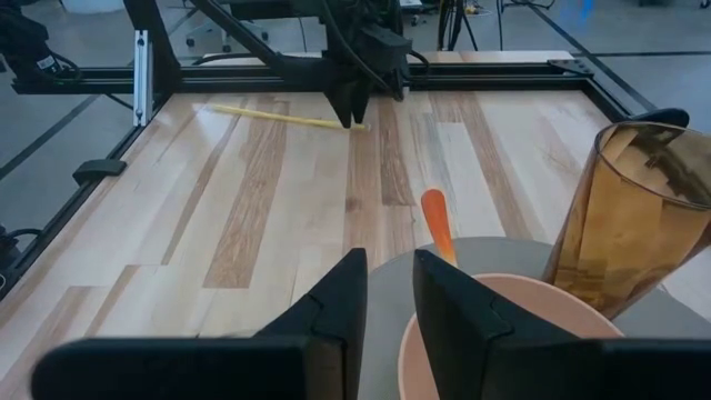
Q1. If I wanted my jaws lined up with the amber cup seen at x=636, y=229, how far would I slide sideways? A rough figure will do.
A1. 0.16 meters right

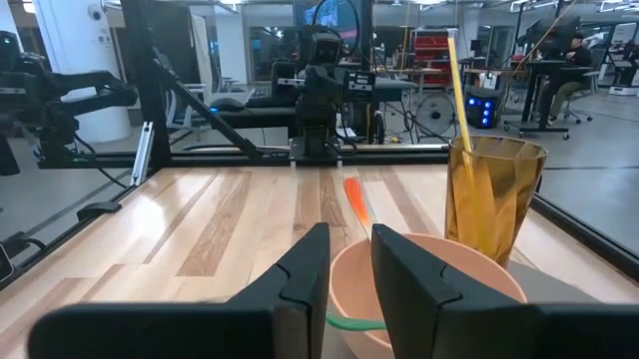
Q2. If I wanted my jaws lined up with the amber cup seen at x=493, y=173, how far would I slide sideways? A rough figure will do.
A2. 0.15 meters right

